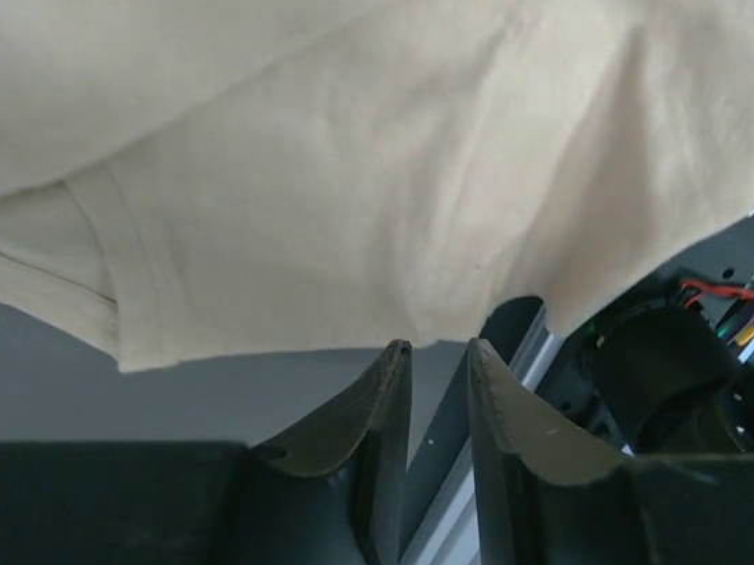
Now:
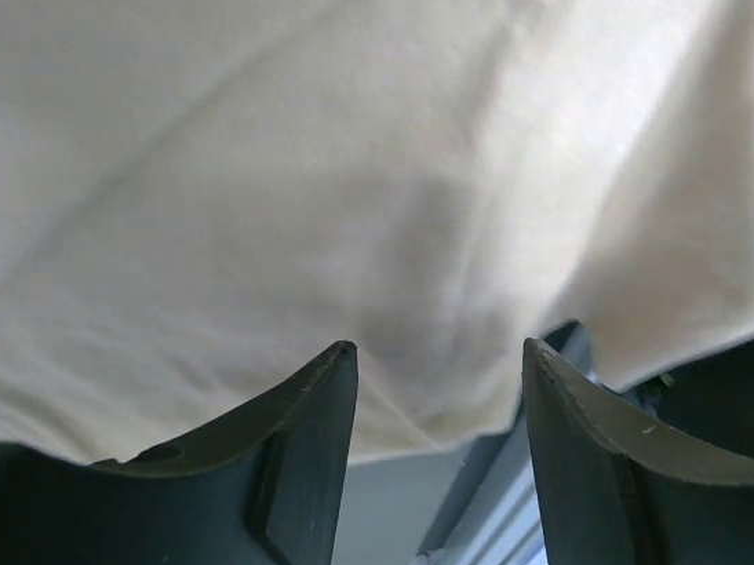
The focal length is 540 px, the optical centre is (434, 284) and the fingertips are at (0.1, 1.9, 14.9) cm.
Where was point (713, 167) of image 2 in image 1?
[622, 148]
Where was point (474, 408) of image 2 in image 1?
[452, 315]
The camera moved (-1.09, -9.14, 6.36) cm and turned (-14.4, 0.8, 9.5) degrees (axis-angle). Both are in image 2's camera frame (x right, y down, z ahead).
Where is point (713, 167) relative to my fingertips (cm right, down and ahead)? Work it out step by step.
Same point in image 1: (622, 148)
Lens distortion: small
Without the rotation = (622, 148) rotated by (14.4, -0.8, -9.5) degrees = (594, -41)
Shift in y = -41 - 167 = -208 px
Pixels from centre = -41 - 284 = -325 px
Depth = (focal length * move down - pixels from centre * move ahead) / shift = (540 * (-9.14) - (-325) * 6.36) / (-208) = (-4935.6 - (-2067)) / (-208) = -2868.6 / (-208) = 13.8 cm
Right of the camera = (x - centre x) * depth / focal length = (713 - 434) * 13.8 / 540 = 7.1 cm
Down from the camera = (y - centre y) * depth / focal length = (167 - 284) * 13.8 / 540 = -3.0 cm
From the fingertips = (right, down, depth) - fingertips = (7.1, -3.0, 13.8) - (0.1, 1.9, 14.9) = (7.0, -4.9, -1.1) cm
If I closed now, would that point be between the fingertips? no
